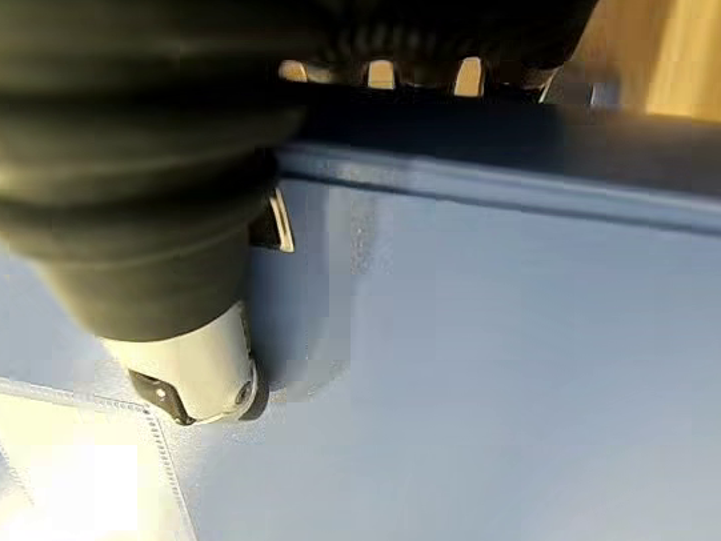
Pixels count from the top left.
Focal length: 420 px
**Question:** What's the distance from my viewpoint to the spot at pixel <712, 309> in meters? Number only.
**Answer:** 0.087

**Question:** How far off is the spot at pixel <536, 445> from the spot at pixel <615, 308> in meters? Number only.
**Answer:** 0.041

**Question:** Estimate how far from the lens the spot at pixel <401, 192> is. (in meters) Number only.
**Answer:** 0.079

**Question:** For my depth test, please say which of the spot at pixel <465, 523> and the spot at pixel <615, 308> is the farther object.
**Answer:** spot at pixel <465, 523>

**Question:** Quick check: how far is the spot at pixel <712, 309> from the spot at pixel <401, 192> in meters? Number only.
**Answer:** 0.065

